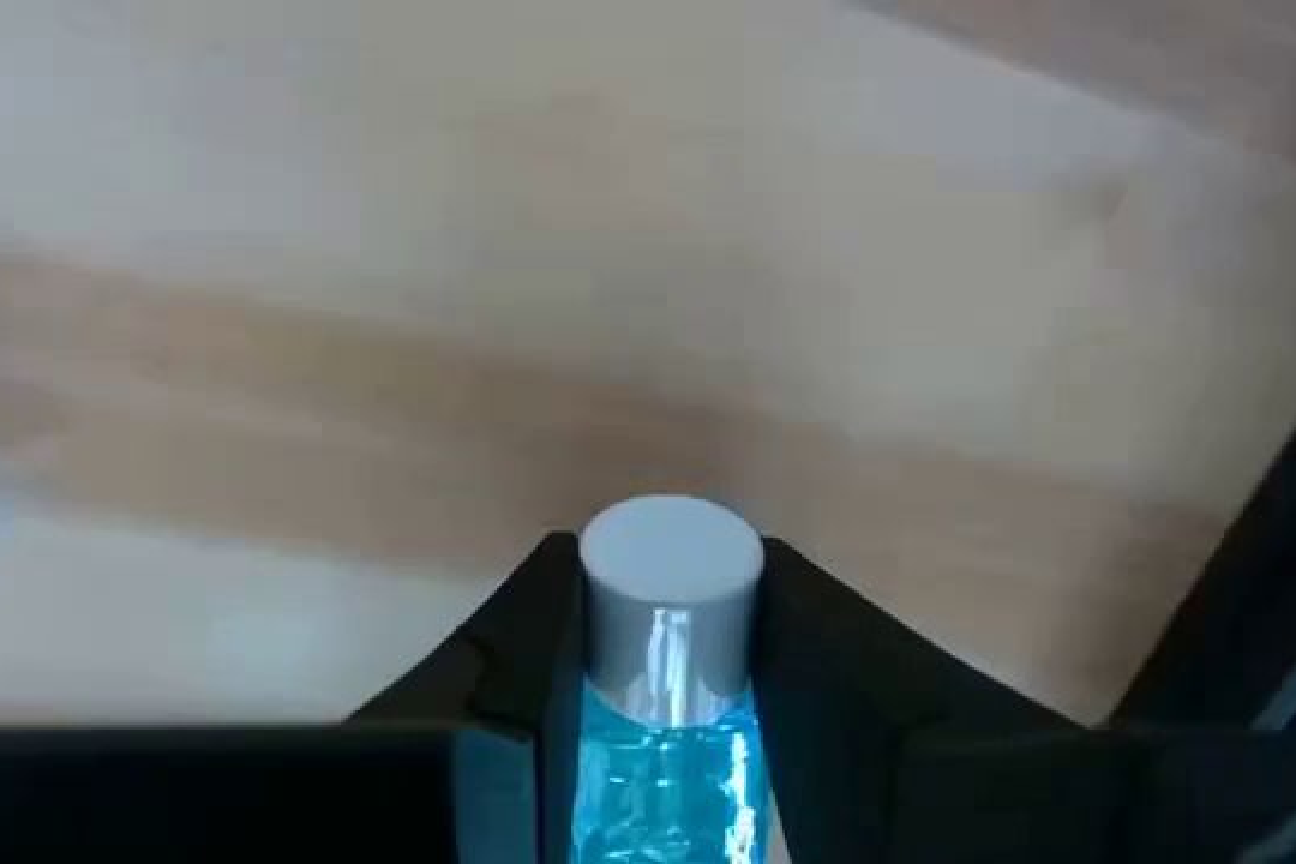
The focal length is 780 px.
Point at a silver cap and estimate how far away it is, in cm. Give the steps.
Pixel: (673, 555)
Edges: (672, 495), (672, 726)
Size in the image = 726 - 495 = 231 px
Actual size ≈ 2.8 cm
Depth = focal length · actual size / size in the image = 780 · 2.8 / 231 = 9.5 cm
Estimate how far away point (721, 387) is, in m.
0.112
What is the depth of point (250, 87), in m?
0.089
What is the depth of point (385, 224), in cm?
9.7
